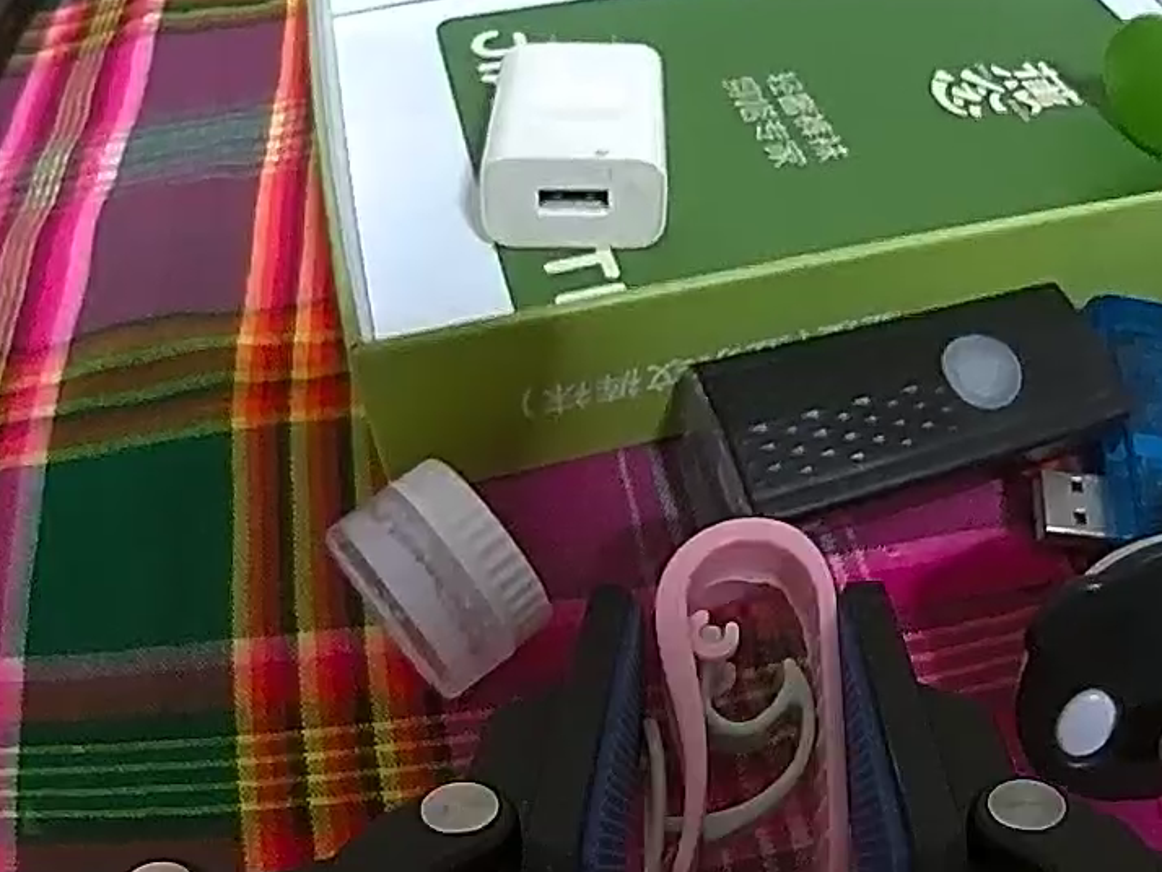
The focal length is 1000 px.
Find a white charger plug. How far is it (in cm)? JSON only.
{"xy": [570, 171], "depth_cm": 16.7}
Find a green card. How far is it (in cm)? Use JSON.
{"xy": [860, 104], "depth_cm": 21.8}
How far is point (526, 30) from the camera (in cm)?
22.5
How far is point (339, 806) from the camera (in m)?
0.115
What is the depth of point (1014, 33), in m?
0.247
